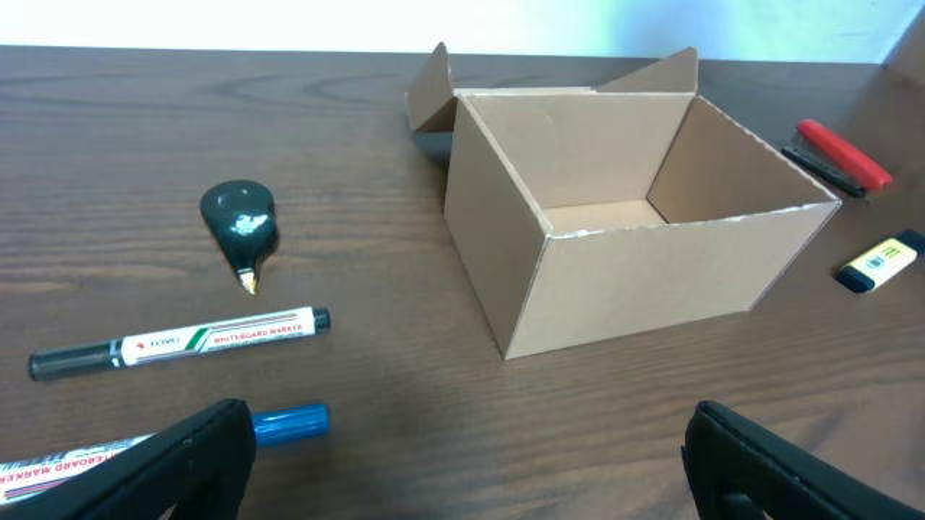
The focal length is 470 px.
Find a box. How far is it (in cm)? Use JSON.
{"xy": [630, 214], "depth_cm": 39.9}
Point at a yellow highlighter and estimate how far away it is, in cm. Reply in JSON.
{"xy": [865, 273], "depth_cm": 35.9}
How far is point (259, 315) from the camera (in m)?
0.273
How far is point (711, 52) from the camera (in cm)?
72.5
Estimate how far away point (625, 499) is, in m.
0.226
